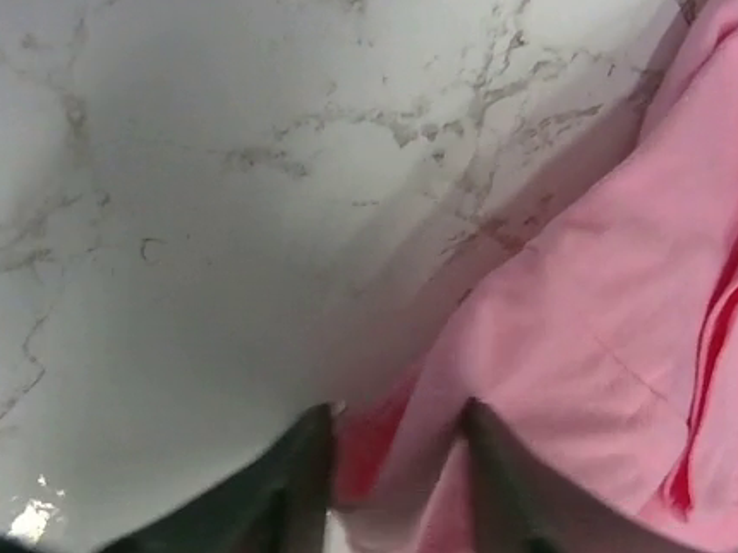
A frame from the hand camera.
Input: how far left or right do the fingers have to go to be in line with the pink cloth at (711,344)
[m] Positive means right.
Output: 0.085
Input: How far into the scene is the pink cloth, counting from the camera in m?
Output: 0.180
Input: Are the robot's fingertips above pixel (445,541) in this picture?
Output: yes
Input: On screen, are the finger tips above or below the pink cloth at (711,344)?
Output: below
